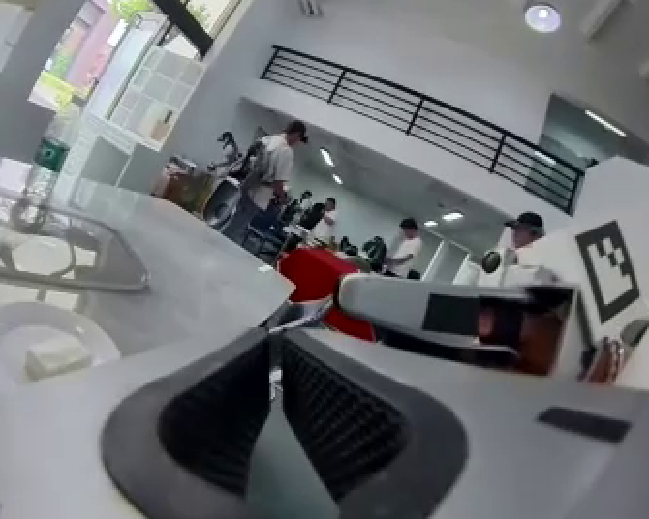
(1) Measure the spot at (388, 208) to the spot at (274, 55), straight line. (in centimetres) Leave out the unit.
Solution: 427
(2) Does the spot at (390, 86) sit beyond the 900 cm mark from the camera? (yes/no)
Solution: no
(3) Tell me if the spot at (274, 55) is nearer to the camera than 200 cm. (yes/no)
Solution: no
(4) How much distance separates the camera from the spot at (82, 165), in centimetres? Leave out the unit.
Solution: 235
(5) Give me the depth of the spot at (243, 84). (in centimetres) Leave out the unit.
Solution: 456
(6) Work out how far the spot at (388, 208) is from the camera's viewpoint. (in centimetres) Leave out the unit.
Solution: 680
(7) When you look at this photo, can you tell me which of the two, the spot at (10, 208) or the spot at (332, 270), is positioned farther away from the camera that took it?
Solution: spot at (332, 270)
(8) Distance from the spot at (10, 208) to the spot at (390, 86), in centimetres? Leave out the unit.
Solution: 543
